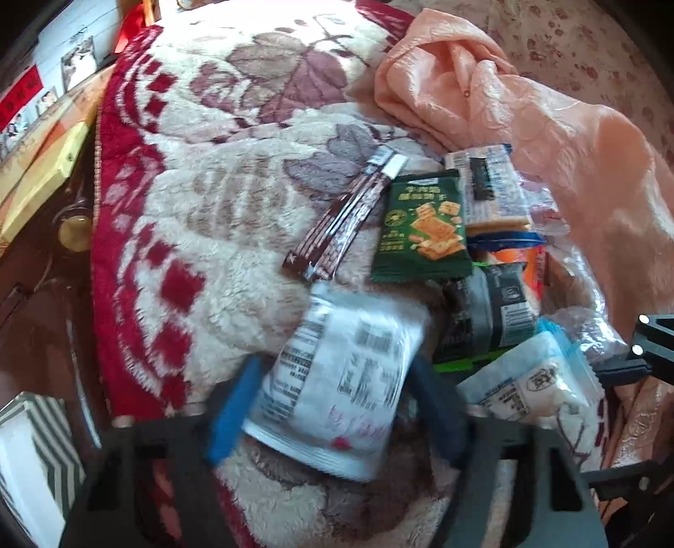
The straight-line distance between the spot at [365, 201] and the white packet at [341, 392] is 11 cm.
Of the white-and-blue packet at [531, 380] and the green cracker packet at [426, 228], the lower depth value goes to the white-and-blue packet.
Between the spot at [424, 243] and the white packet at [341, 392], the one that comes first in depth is the white packet at [341, 392].
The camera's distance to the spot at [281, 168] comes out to 17 cm.
